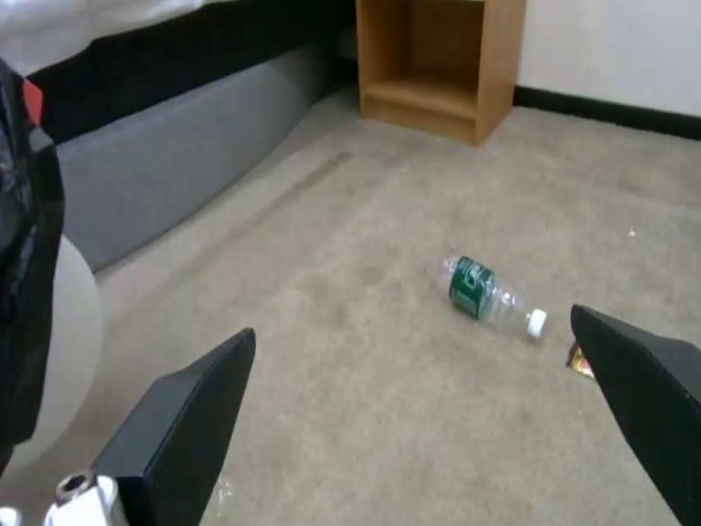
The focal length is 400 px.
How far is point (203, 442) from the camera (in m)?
0.097
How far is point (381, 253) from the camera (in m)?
0.782
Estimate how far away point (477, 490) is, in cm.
45.6
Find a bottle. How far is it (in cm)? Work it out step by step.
Location: (470, 285)
Edges: (440, 269), (542, 328)
Span in the image = √((542 − 440)² + (328 − 269)²) = 118 px
Real span ≈ 18.0 cm
Distance = focal length × real span ÷ span in the image = 400 × 18.0 ÷ 118 = 61.0 cm
